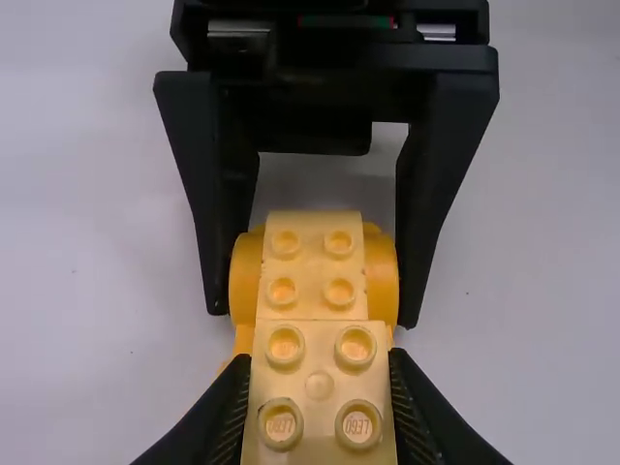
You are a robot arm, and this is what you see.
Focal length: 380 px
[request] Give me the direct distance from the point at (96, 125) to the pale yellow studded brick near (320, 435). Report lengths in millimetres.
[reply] 201 mm.
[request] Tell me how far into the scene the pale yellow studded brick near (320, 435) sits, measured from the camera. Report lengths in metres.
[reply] 0.080 m.
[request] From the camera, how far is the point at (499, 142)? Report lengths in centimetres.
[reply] 20.3 cm.
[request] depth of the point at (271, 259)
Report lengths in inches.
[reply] 4.4 in.
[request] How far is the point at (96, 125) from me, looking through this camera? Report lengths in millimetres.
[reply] 204 mm.
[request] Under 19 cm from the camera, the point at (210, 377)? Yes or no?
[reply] Yes.
